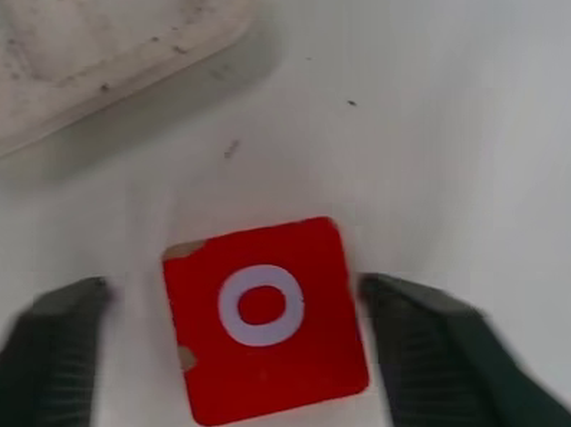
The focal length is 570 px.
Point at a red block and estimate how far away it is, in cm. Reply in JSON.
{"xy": [261, 298], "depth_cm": 10.1}
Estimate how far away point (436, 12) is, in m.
0.12
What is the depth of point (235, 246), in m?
0.10
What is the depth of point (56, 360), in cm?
7.6
